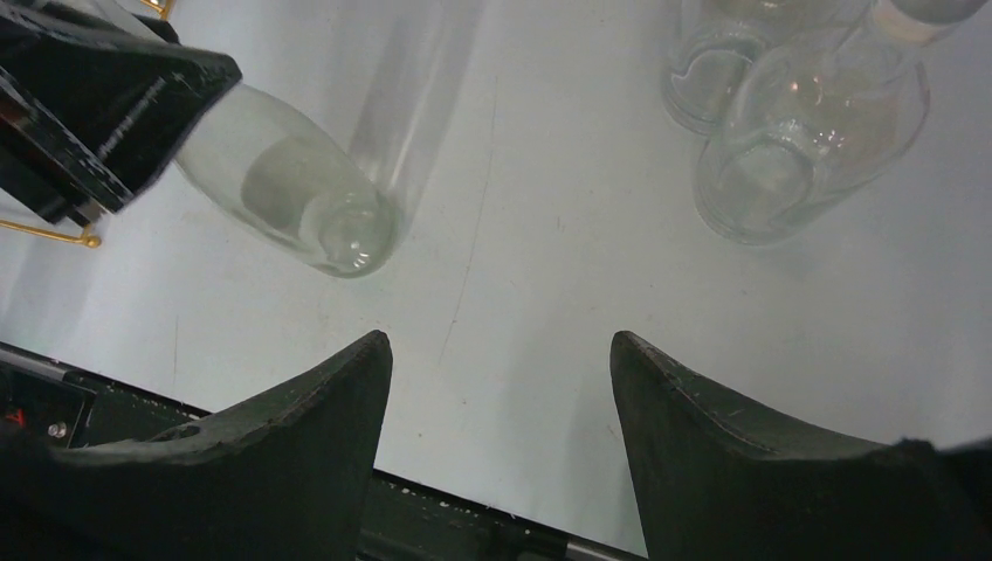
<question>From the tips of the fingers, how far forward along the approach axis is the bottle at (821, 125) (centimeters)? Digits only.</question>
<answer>14.2</answer>
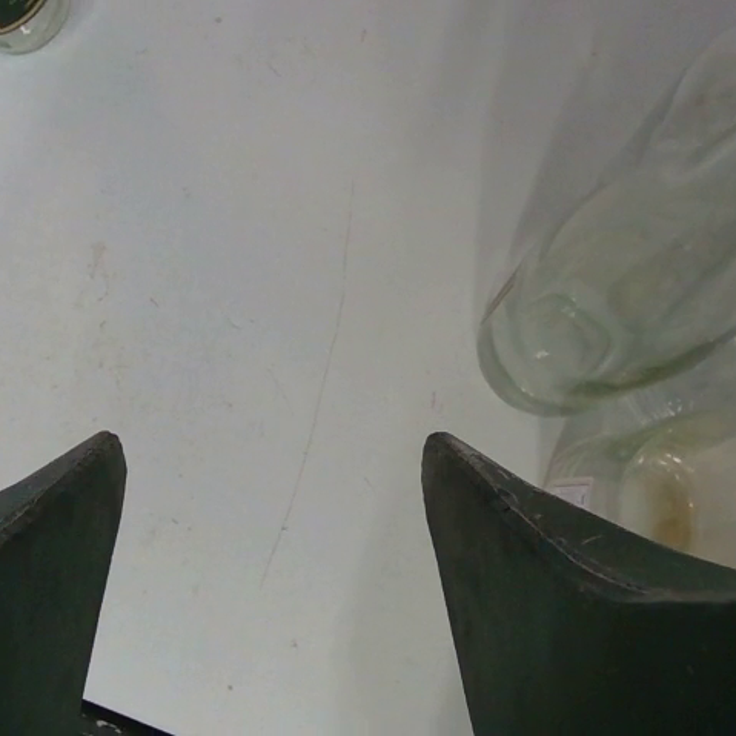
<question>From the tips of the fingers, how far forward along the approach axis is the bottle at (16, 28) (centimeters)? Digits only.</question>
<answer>39.6</answer>
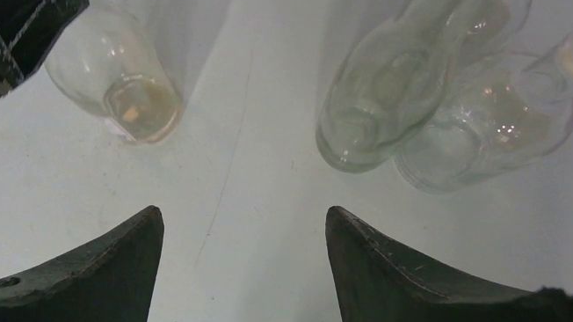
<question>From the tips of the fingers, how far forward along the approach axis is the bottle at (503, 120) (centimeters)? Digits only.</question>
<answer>11.7</answer>
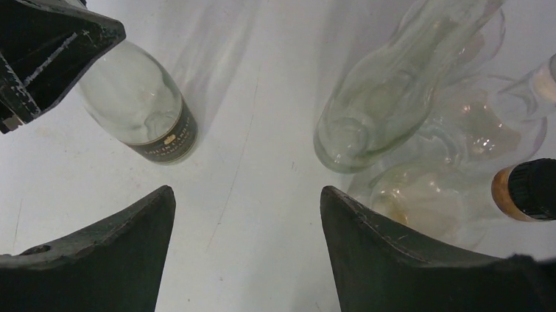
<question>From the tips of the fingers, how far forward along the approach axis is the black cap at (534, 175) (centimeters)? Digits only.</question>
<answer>0.6</answer>
